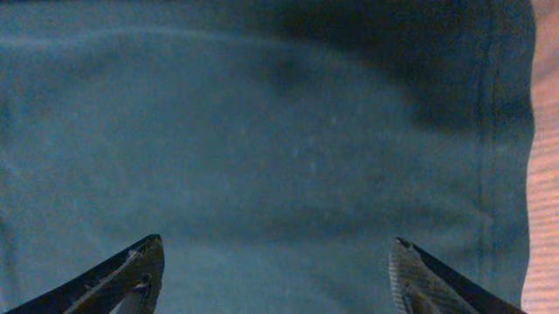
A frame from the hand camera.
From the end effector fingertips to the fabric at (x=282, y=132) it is 0.080 meters.
